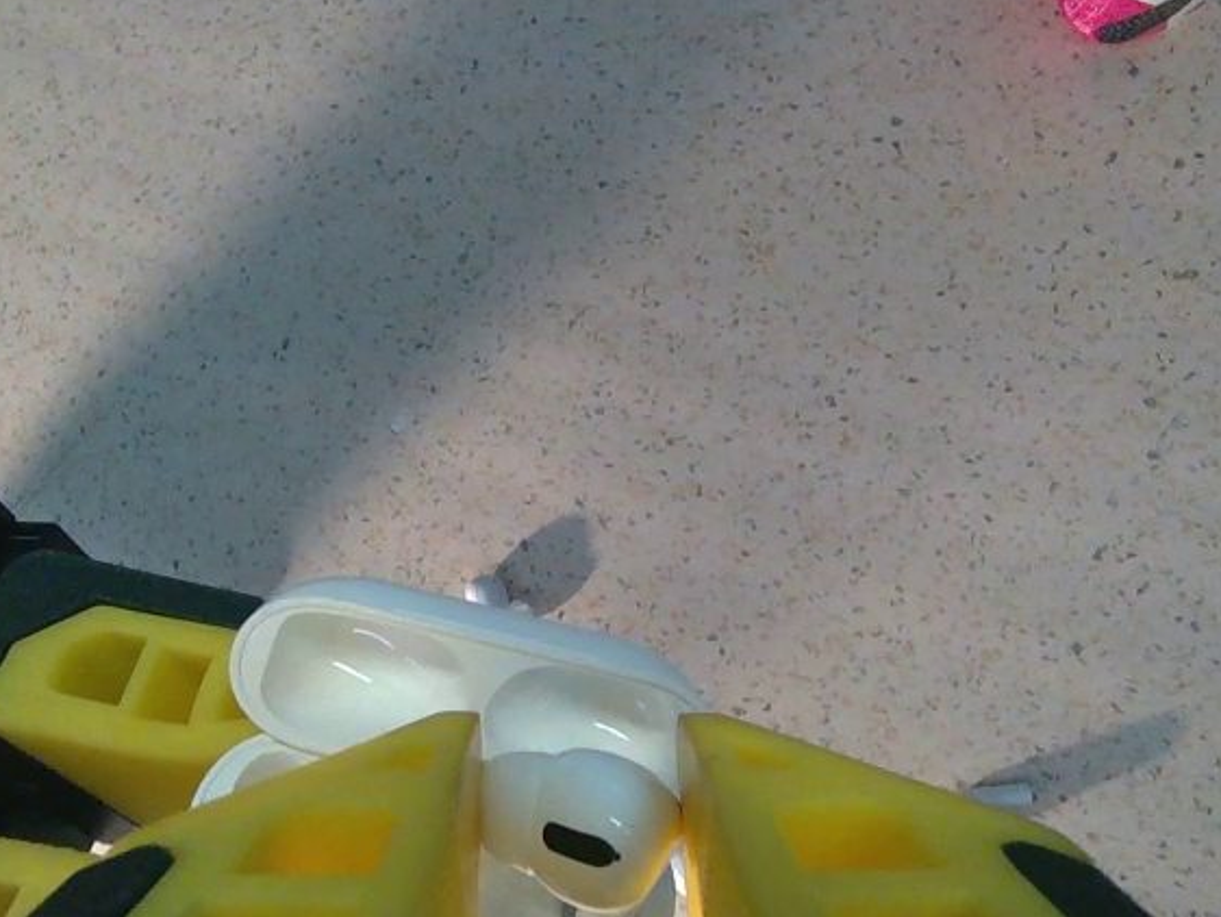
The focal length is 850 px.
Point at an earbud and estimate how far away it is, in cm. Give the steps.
Pixel: (587, 822)
Opposite edges: (581, 750), (581, 907)
Span in pixels = 907 - 750 = 157 px
True span ~ 1.6 cm
Depth = focal length * true span / span in pixels = 850 * 1.6 / 157 = 8.7 cm
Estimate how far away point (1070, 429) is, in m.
0.281
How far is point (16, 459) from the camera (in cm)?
39.0
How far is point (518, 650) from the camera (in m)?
0.102
